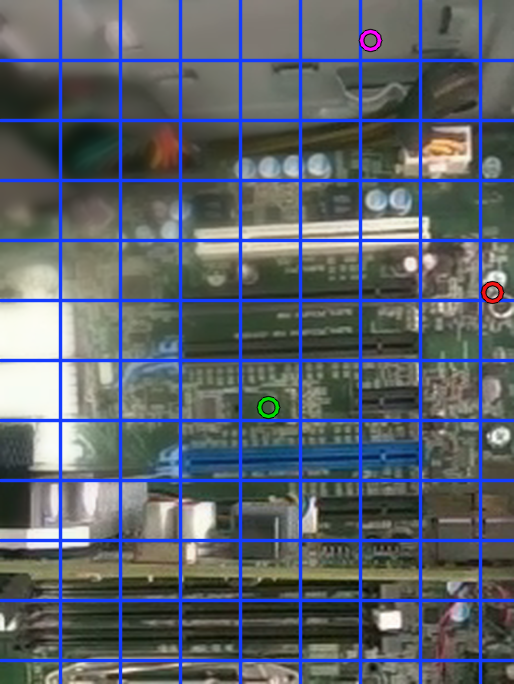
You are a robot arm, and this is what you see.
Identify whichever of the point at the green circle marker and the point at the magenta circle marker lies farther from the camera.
The point at the green circle marker
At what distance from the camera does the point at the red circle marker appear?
0.333 m
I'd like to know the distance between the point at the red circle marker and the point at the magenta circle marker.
0.108 m
